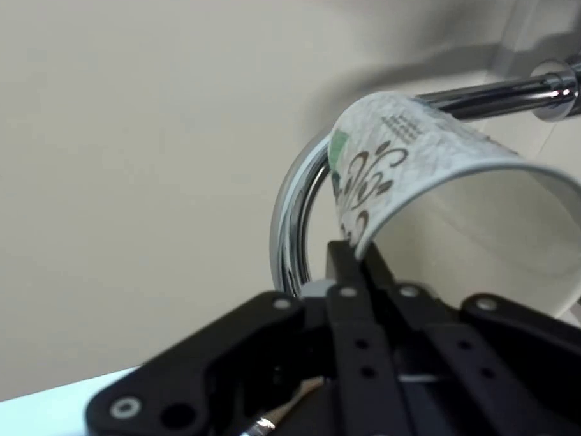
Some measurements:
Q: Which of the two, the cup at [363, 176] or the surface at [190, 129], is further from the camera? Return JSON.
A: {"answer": "surface at [190, 129]"}
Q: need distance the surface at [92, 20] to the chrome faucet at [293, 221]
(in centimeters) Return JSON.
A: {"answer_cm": 20.7}
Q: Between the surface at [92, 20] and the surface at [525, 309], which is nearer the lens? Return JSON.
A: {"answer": "surface at [525, 309]"}
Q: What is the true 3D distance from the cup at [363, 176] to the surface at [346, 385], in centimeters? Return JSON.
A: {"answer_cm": 10.0}
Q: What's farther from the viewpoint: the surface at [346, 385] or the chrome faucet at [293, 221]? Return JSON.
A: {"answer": "chrome faucet at [293, 221]"}
